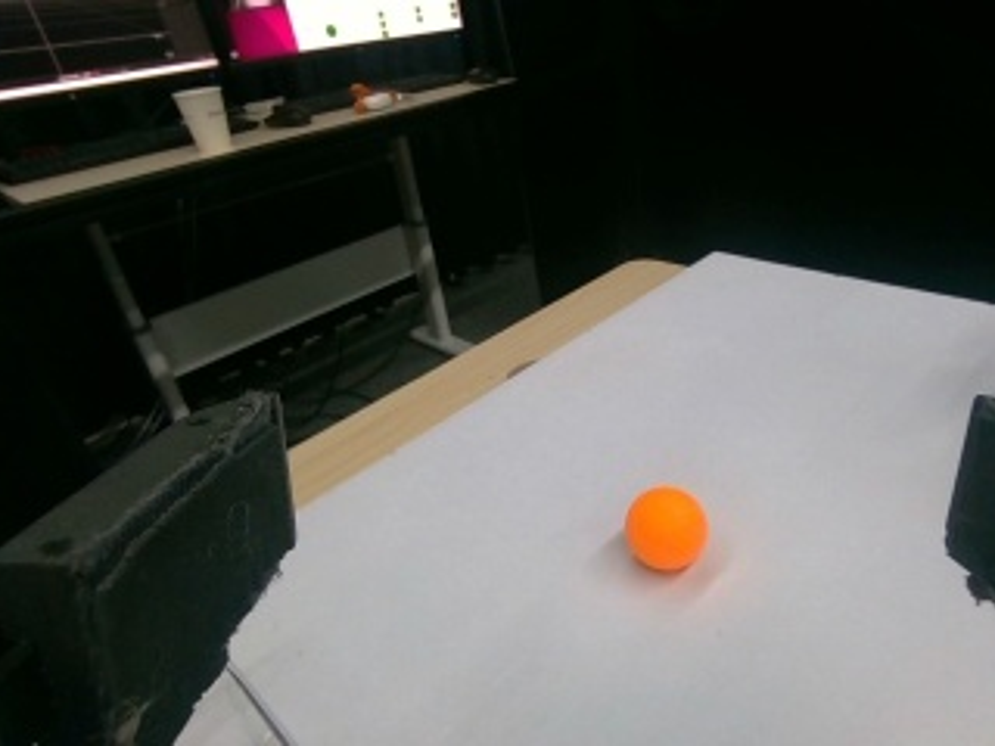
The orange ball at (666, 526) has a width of 39 mm.
